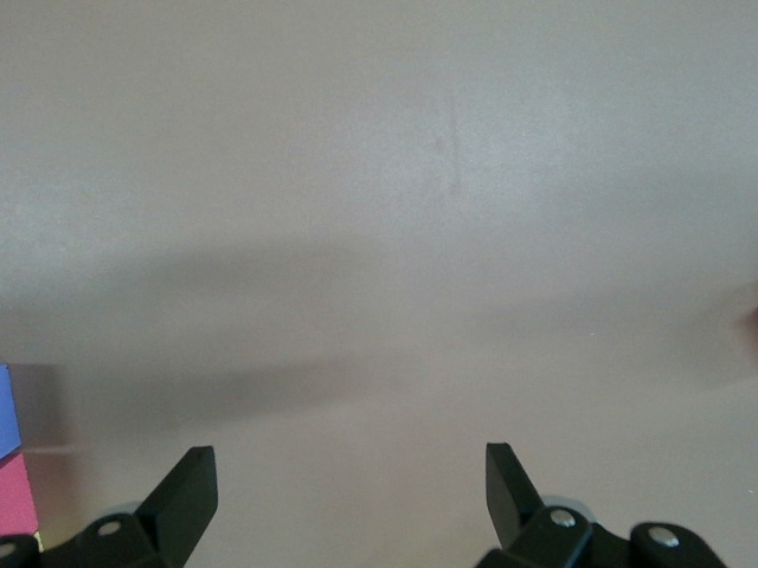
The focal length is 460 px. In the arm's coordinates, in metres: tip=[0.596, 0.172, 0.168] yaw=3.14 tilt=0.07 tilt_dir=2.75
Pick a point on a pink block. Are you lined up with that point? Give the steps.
Pink block: pixel (25, 517)
Where the gripper would land: (348, 335)
Offset right in the picture ≈ -0.234 m
Offset up in the picture ≈ -0.124 m
Picture right, in the arm's axes = (cos(yaw), sin(yaw)) = (cos(3.14), sin(3.14)) = (-1.000, 0.002)
Picture up, in the arm's axes = (-sin(yaw), cos(yaw)) = (-0.002, -1.000)
Move = offset right × picture right + offset up × picture up = -0.234 × (-1.000, 0.002) + (-0.124) × (-0.002, -1.000) = (0.234, 0.124) m
Goal = tip + move = (0.596, 0.172) + (0.234, 0.124) = (0.830, 0.296) m
Length of the move = √(0.234² + 0.124²) = 0.265 m
Lined up (within 0.02 m)? 0.265 ≥ 0.02, so no
